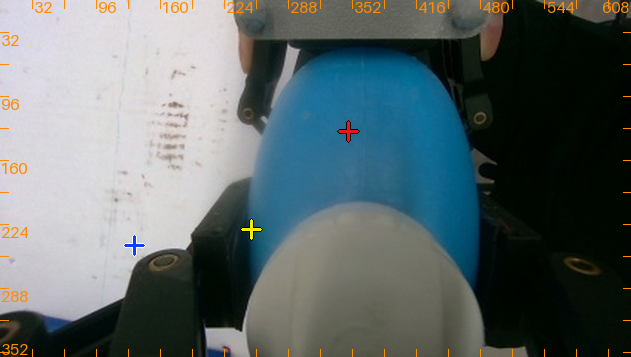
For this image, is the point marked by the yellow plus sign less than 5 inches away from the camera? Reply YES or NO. YES
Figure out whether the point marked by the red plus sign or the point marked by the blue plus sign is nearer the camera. the point marked by the red plus sign
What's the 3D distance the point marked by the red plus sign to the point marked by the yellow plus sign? about 1.3 inches
